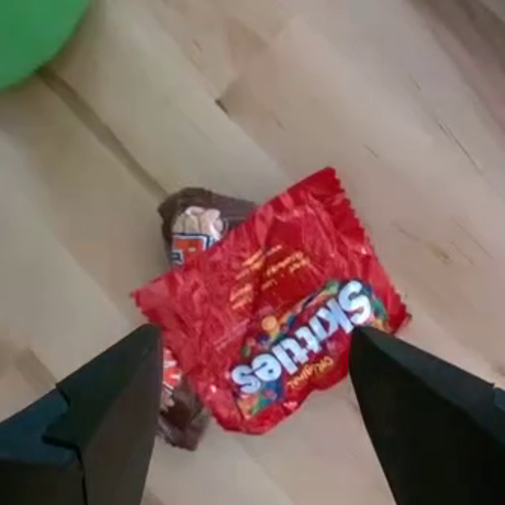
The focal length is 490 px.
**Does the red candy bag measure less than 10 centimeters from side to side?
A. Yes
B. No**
A.

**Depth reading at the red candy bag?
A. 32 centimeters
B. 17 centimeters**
B.

